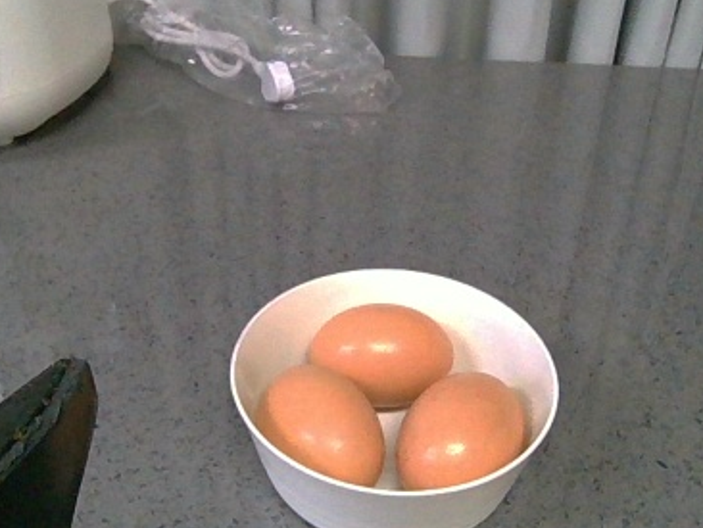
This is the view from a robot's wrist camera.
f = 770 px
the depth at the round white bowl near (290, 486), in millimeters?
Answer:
261 mm or so.
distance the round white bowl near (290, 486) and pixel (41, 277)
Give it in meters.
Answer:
About 0.208 m, straight-line.
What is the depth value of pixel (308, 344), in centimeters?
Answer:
Looks like 31.8 cm.
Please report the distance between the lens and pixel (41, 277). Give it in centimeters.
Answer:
I'd estimate 39.7 cm.
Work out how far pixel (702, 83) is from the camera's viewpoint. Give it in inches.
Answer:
Around 26.0 in.
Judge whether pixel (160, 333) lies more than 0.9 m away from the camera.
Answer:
no
